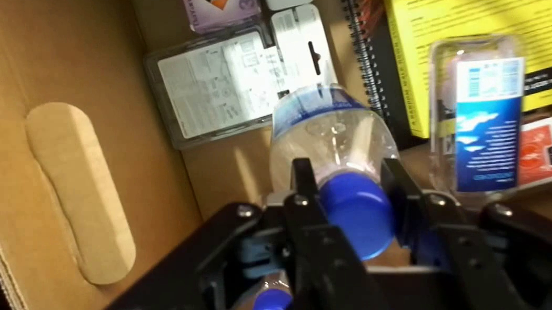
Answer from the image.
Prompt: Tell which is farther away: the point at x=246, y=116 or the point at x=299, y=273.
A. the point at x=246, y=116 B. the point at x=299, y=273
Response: A. the point at x=246, y=116

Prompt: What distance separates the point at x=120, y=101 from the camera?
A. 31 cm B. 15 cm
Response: A. 31 cm

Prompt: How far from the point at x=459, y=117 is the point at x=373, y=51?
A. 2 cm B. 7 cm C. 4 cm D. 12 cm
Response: D. 12 cm

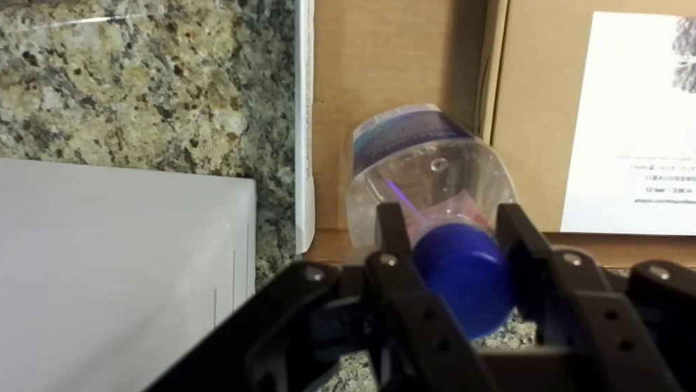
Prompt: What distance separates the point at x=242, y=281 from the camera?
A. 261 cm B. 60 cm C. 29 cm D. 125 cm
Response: C. 29 cm

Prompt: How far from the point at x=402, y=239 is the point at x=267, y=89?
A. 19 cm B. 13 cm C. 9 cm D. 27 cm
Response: A. 19 cm

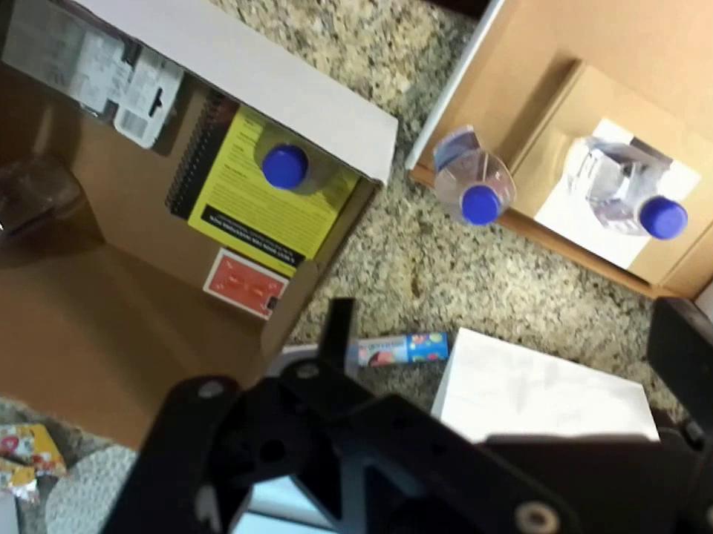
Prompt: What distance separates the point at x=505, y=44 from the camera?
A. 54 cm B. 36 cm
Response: A. 54 cm

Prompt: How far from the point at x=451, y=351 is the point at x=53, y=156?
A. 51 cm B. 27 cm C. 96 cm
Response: A. 51 cm

